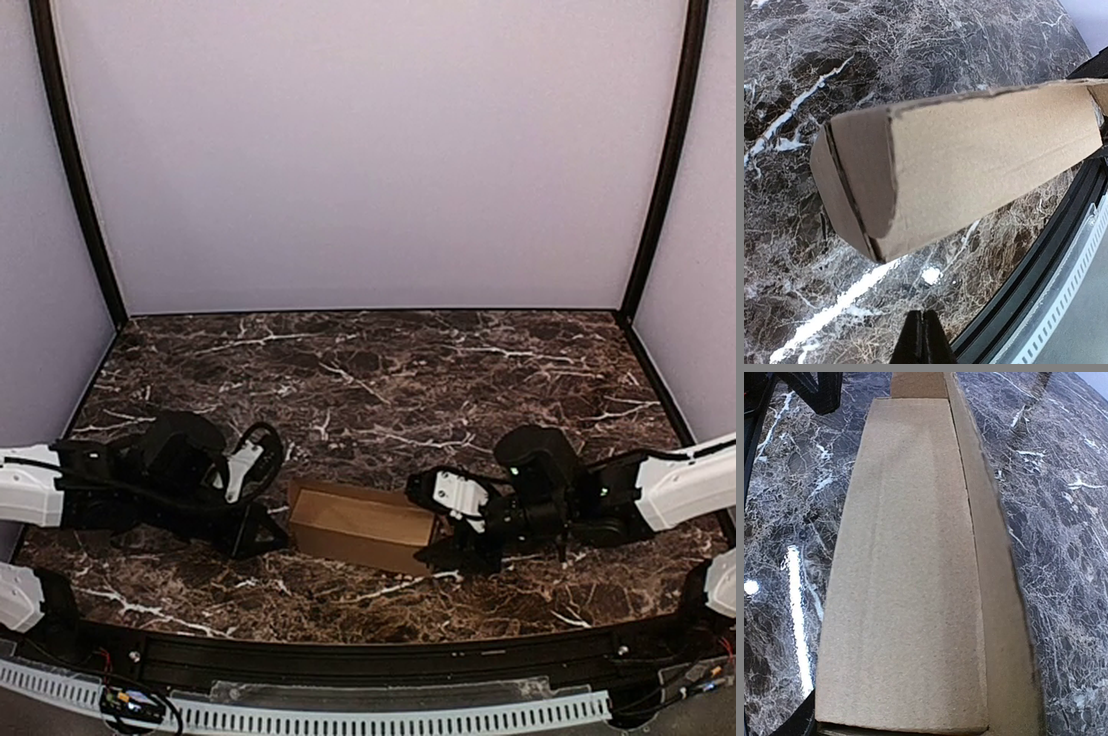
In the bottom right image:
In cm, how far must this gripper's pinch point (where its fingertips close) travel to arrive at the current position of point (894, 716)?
3.8

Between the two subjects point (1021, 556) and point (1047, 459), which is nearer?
point (1021, 556)

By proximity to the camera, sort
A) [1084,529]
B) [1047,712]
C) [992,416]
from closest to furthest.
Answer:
[1047,712], [1084,529], [992,416]

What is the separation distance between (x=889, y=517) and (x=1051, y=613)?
0.535 feet

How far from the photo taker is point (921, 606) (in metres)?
0.074

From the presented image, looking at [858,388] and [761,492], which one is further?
[858,388]

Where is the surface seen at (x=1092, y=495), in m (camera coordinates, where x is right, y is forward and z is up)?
(0.200, 0.263, 0.068)

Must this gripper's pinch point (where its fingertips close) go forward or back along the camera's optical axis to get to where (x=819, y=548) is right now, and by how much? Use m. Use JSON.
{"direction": "forward", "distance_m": 0.100}

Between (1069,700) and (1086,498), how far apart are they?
8.40 inches

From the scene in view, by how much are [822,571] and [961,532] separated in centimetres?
13.2

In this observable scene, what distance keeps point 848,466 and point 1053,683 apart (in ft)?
0.858

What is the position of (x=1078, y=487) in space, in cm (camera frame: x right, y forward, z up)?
(18.1, 26.5, 7.7)

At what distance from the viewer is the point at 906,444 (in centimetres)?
11.6

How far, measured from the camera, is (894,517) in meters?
0.092

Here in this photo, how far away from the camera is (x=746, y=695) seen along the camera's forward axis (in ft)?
0.436

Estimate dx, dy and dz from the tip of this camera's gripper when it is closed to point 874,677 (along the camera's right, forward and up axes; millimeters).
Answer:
(-5, -31, 20)

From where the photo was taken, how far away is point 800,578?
0.180 m

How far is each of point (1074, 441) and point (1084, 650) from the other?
28.9 centimetres

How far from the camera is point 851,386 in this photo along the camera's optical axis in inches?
12.48

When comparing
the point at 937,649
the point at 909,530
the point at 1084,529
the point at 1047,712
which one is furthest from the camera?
the point at 1084,529

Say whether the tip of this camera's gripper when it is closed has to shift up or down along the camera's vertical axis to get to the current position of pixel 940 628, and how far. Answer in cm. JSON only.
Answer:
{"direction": "up", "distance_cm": 3.1}

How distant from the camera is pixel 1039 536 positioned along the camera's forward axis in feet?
0.733

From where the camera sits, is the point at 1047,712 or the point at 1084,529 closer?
the point at 1047,712

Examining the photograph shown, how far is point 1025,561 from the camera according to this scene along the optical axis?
209 millimetres

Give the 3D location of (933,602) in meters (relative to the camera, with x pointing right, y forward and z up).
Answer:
(0.002, 0.075, -0.014)

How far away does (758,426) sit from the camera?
26.2cm

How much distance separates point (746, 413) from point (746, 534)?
213mm
